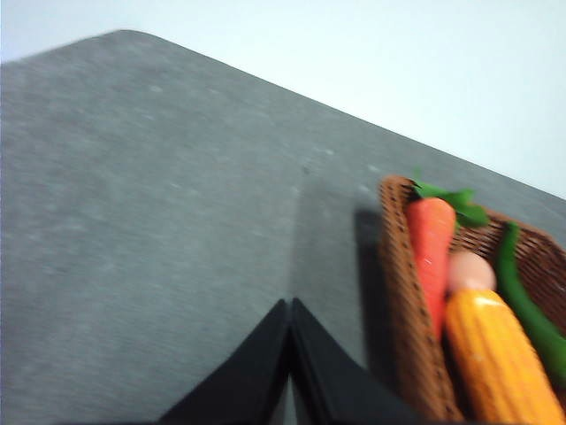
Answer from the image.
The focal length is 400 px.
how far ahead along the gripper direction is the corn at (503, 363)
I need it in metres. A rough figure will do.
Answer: ~0.09 m
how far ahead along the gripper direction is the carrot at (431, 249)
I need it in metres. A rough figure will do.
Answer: ~0.19 m
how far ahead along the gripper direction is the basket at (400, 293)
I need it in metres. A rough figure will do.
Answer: ~0.12 m
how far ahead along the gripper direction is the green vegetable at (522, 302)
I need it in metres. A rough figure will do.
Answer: ~0.19 m
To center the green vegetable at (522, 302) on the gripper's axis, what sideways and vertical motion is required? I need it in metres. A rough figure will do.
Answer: 0.20 m to the right and 0.12 m down
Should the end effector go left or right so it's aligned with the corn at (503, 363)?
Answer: right
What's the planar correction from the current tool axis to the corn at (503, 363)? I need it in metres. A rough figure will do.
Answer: 0.13 m to the right and 0.10 m down
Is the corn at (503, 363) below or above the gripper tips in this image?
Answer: below
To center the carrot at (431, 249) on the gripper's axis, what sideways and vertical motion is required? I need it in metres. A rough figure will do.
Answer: 0.11 m to the right and 0.07 m down
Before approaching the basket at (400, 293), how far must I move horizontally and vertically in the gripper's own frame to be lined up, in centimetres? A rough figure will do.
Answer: 7 cm to the right and 7 cm down
